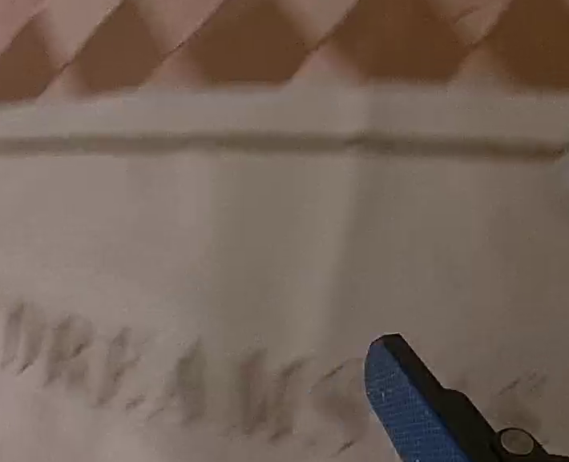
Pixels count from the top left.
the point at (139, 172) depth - 18.0 centimeters
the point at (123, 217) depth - 17.9 centimeters
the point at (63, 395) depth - 17.0 centimeters
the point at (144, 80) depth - 18.7 centimeters
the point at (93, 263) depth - 17.8 centimeters
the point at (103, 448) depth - 16.2 centimeters
